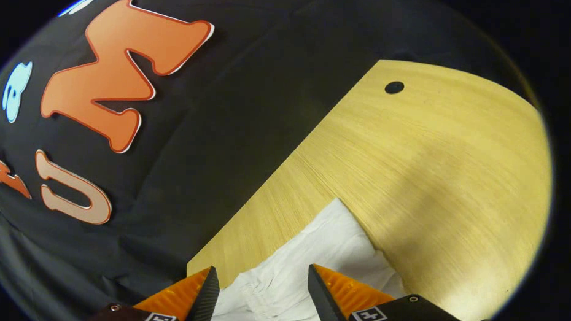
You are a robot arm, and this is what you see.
1. Based on this photo, what's the distance between the spot at pixel <176, 175> and the spot at pixel <328, 259>, in centimetres? Round it.
45
2. Would you say the spot at pixel <328, 259> or the spot at pixel <176, 175> is farther from the camera?
spot at pixel <176, 175>
3. How far back from the lens is the white trousers seen at <291, 278>, in centimetres? Round it.
29
4. How far away does the spot at pixel <314, 105> sit from the point where this was shot, in centimetres? Round it.
57
5. how far the spot at pixel <314, 105> from the spot at pixel <290, 204>
Measure in centimetres. Round it.
33
